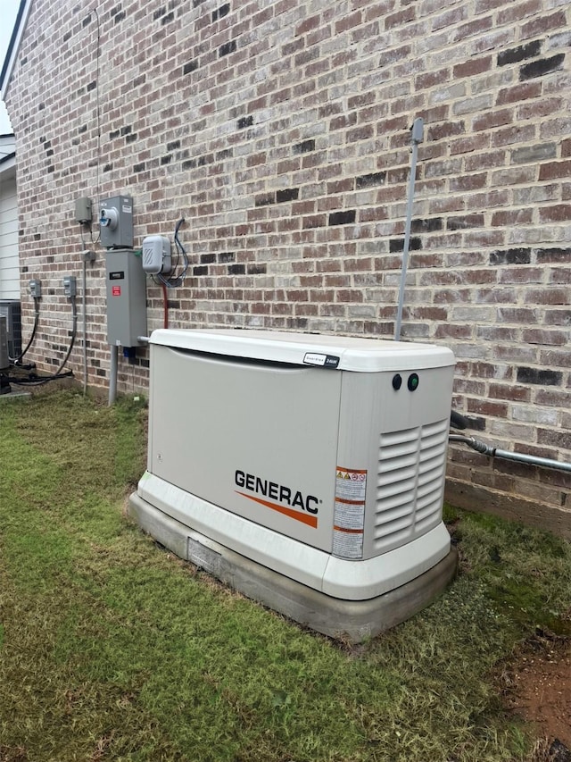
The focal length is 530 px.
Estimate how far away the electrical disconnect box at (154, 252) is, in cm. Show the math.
Edges: (156, 235), (156, 275)
Real size ≈ 37.2 cm
Size in the image = 275 − 235 = 40 px
Distance from the camera = focal length × real size / size in the image = 530 × 37.2 / 40 = 492.9 cm
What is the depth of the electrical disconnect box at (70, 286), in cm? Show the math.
Edges: (69, 276), (71, 300)
Real size ≈ 28.9 cm
Size in the image = √((71 − 69)² + (300 − 276)²) = 24 px
Distance from the camera = focal length × real size / size in the image = 530 × 28.9 / 24 = 638.2 cm
